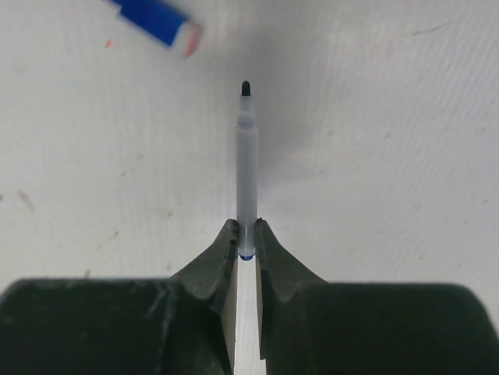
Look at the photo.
Question: The white pen — real length? Measure in cm. Return JSON.
Answer: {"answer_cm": 8.2}

